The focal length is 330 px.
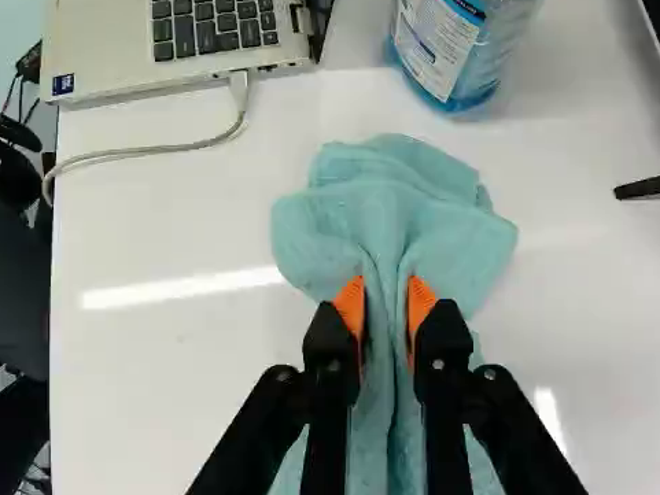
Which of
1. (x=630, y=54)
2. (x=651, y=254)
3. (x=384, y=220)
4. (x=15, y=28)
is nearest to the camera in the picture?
(x=384, y=220)

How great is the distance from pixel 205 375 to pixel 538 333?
242 mm

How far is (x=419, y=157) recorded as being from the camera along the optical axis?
0.668 feet

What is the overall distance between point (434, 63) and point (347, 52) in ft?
0.321

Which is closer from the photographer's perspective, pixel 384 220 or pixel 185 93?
pixel 384 220

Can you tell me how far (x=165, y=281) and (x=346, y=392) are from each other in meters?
0.197

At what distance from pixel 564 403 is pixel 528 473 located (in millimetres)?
174

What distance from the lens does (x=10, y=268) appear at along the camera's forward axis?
1.641ft

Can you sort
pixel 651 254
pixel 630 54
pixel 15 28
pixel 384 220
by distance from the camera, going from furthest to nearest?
pixel 15 28 > pixel 630 54 > pixel 651 254 > pixel 384 220

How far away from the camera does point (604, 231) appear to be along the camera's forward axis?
0.748 feet

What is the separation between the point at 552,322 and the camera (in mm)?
223

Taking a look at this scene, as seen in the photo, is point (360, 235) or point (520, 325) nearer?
point (360, 235)

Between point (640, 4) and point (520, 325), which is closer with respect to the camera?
point (520, 325)

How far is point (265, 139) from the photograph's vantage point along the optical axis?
0.910 ft

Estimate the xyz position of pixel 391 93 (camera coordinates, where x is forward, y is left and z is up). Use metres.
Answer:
(0.271, -0.053, 0.132)

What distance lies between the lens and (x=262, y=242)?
0.859ft

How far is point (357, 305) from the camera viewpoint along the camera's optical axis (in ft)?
0.459

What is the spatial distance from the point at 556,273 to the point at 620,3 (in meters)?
0.278

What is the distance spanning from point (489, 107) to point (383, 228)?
168mm

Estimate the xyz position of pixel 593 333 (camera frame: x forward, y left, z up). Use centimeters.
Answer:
(21.7, -19.4, -6.5)

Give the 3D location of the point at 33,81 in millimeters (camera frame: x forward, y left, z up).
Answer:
(1255, 1024, 581)

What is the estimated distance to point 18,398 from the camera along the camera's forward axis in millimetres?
699

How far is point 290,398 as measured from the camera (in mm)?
124
